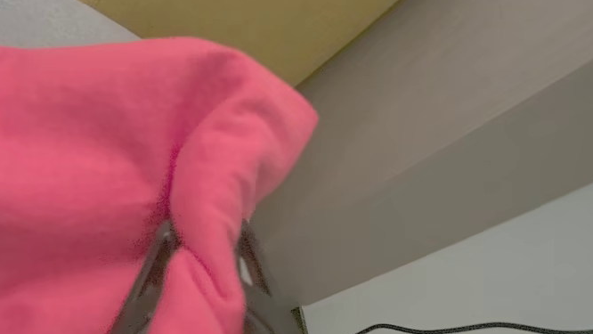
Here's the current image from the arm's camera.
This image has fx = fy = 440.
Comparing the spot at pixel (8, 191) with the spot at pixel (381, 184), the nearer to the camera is the spot at pixel (8, 191).
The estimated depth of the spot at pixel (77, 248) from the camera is 3.3 inches.
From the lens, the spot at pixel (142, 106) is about 3.6 inches away.
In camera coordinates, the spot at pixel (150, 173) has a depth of 3.6 inches.
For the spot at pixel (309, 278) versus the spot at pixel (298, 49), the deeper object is the spot at pixel (309, 278).
